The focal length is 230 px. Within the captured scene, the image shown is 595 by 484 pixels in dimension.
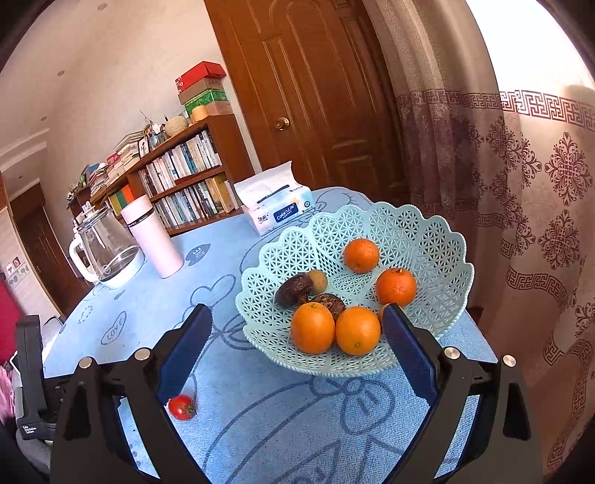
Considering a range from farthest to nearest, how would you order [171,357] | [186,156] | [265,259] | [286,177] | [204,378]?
1. [186,156]
2. [286,177]
3. [265,259]
4. [204,378]
5. [171,357]

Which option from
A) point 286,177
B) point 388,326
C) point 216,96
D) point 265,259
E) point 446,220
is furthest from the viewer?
point 216,96

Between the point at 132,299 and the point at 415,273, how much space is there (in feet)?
1.579

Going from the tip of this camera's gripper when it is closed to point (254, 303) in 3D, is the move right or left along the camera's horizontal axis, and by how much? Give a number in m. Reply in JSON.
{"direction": "left", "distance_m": 0.040}

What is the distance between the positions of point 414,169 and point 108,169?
1.976m

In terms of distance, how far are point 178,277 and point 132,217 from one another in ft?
0.471

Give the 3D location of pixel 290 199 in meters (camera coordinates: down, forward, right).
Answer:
(-0.084, 0.424, -0.009)

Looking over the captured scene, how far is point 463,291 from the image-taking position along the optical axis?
0.130 m

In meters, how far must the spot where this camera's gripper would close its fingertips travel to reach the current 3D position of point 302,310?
0.045

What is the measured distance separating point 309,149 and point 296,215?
82.1cm

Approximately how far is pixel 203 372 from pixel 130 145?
5.006 ft

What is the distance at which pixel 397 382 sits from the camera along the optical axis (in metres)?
0.137

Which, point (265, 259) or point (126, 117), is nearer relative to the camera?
point (265, 259)

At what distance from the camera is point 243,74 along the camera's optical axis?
3.171ft

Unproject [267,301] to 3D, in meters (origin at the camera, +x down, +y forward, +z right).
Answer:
(0.059, 0.228, -0.029)

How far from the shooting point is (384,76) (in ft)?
2.717

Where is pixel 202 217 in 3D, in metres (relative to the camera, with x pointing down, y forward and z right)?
(-0.164, 1.332, -0.576)

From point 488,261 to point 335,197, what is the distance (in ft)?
2.205

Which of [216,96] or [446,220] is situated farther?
[216,96]

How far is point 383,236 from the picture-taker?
0.863 feet

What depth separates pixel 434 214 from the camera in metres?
0.735

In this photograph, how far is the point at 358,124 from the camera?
3.281ft

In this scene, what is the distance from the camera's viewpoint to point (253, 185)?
1.410 ft

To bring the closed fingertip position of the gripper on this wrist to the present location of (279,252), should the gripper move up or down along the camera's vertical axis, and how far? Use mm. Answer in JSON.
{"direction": "up", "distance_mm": 27}

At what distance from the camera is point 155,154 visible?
1.103 metres

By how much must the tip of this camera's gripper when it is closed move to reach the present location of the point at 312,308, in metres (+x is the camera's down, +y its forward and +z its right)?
(0.013, 0.041, 0.012)

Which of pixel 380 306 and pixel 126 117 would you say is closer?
pixel 380 306
